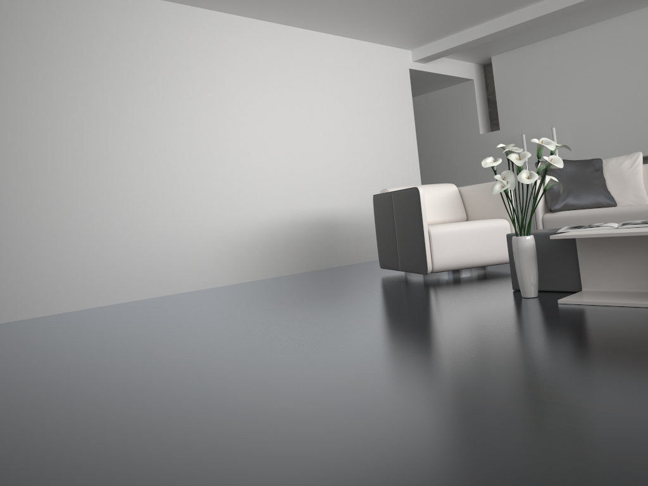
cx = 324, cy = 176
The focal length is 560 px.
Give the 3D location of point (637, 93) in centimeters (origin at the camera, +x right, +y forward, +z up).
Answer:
(352, 625, 92)

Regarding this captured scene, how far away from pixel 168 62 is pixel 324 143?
183 centimetres

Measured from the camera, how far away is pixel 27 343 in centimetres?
283

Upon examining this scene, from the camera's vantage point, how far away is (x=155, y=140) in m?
4.61

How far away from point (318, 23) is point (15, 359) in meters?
4.23

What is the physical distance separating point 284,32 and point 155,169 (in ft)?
6.66

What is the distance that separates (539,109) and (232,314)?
5.38 meters

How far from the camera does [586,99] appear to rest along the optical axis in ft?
21.9

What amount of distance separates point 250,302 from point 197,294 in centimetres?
91

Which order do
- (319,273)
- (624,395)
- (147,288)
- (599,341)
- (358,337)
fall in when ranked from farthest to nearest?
1. (319,273)
2. (147,288)
3. (358,337)
4. (599,341)
5. (624,395)

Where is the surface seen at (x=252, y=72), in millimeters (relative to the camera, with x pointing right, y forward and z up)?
(-688, 5338, 993)

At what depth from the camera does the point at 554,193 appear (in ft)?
14.9

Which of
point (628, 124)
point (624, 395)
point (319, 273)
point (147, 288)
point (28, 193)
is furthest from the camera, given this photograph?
point (628, 124)

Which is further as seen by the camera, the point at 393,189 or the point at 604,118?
the point at 604,118

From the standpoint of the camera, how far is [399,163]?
658 cm

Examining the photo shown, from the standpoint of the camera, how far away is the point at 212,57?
200 inches

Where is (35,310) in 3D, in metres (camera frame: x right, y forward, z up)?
(-2.01, 3.88, -0.93)

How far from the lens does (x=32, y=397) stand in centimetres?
181

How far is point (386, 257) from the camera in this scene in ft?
14.6

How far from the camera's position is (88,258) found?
415cm

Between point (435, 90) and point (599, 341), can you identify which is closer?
point (599, 341)

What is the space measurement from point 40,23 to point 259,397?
3.64 metres
